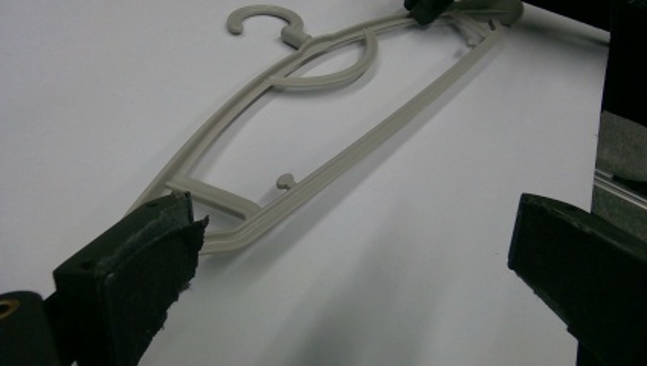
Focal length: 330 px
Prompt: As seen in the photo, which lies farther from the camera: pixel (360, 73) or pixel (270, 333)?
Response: Pixel (360, 73).

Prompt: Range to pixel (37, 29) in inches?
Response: 10.4 inches.

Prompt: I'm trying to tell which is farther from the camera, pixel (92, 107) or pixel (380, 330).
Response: Pixel (92, 107).

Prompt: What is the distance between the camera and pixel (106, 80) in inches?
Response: 9.4 inches.

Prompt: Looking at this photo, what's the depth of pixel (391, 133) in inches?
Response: 9.5 inches.

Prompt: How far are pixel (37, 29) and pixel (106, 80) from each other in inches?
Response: 3.6 inches.

